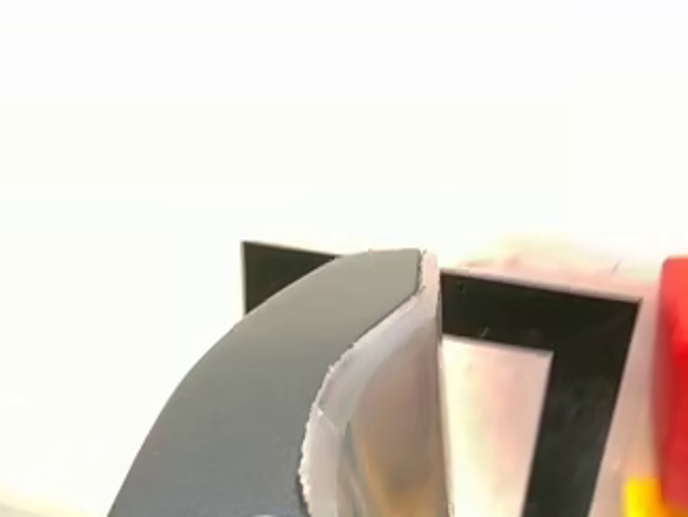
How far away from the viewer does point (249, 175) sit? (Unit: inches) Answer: 7.9 in
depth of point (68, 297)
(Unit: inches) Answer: 9.0 in
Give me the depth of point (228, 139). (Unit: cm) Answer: 19.8 cm
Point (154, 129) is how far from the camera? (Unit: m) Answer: 0.202 m
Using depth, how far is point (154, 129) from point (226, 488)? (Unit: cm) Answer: 13.8 cm
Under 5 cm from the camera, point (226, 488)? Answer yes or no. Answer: No
